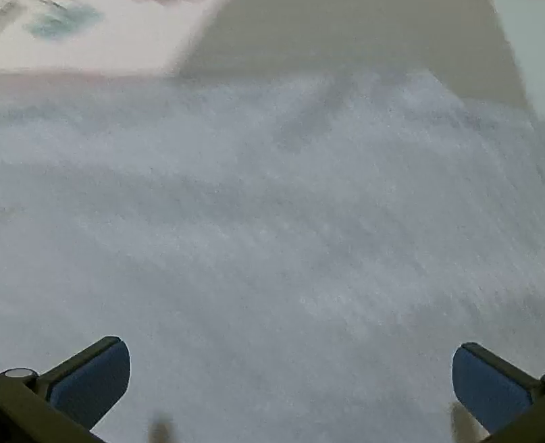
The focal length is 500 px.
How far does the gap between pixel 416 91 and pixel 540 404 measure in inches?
9.14

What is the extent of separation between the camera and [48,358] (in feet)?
0.602

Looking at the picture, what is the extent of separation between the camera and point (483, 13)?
1.271 feet

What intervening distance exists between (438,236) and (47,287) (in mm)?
175

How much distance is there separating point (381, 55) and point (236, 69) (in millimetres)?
103

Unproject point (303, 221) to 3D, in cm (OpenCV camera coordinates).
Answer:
(1.4, 0.0, 22.5)

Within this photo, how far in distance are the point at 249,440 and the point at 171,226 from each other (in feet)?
0.342

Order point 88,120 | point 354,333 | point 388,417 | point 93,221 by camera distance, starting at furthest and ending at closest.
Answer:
point 88,120
point 93,221
point 354,333
point 388,417

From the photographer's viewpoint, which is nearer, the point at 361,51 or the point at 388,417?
the point at 388,417

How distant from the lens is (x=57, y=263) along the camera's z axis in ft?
0.702

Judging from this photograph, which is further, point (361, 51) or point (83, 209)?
point (361, 51)

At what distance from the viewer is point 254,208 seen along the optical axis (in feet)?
0.757

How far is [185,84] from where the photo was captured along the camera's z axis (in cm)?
29.4

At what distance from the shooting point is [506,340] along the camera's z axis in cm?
17.8

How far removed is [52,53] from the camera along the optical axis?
357mm

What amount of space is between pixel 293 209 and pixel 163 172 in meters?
0.070

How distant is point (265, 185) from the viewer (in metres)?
0.240

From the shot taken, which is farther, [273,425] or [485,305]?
[485,305]

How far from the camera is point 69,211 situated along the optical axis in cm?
23.3

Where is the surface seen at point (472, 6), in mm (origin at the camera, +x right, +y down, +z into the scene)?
(178, -195, 397)

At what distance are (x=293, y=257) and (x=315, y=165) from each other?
0.057m

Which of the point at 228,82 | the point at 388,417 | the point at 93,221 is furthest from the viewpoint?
the point at 228,82

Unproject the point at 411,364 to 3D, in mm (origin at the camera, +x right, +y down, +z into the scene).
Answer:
(51, 53, 176)
